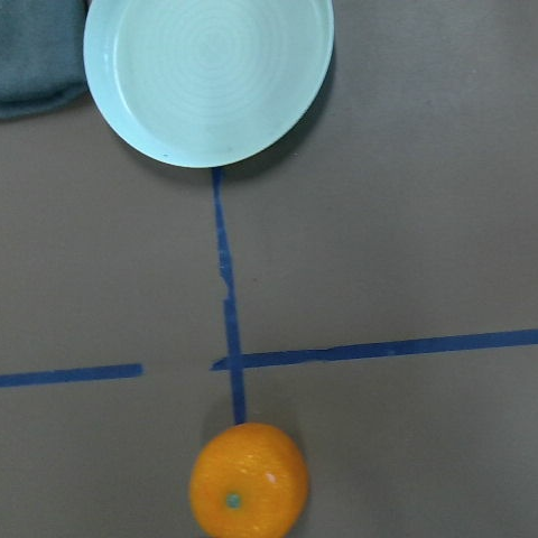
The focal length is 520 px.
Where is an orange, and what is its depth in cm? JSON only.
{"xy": [250, 476], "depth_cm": 31.1}
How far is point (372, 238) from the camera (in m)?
0.358
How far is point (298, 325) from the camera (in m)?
0.364
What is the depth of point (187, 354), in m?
0.377
